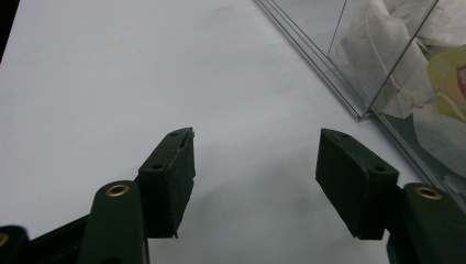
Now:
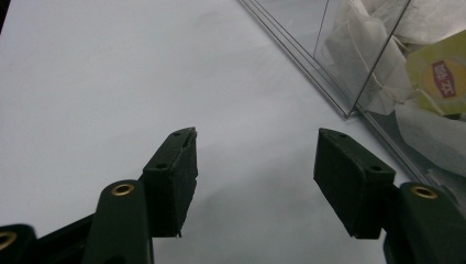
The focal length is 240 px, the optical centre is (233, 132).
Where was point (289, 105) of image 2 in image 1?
[301, 104]
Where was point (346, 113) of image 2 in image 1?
[360, 115]
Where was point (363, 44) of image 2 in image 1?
[381, 45]
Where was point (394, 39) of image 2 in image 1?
[415, 40]
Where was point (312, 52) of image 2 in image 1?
[326, 51]
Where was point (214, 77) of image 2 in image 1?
[226, 74]
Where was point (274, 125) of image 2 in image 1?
[285, 125]
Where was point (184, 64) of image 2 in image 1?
[195, 60]
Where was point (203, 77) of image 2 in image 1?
[215, 74]
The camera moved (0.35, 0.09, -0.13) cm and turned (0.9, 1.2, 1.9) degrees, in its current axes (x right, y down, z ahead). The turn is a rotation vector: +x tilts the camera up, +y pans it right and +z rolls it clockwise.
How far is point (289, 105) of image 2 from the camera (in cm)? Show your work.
Match in image 1: (301, 104)
Lens distortion: small
Corrected for the turn = (301, 104) rotated by (-0.9, -1.2, -1.9) degrees = (295, 106)
Parallax in x = 295 - 289 = 6 px, too small to triangulate
Estimated depth: about 15.5 cm
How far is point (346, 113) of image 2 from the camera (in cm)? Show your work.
Match in image 1: (360, 115)
Lens distortion: small
Corrected for the turn = (360, 115) rotated by (-0.9, -1.2, -1.9) degrees = (353, 115)
Parallax in x = 353 - 346 = 7 px, too small to triangulate
Estimated depth: about 14.7 cm
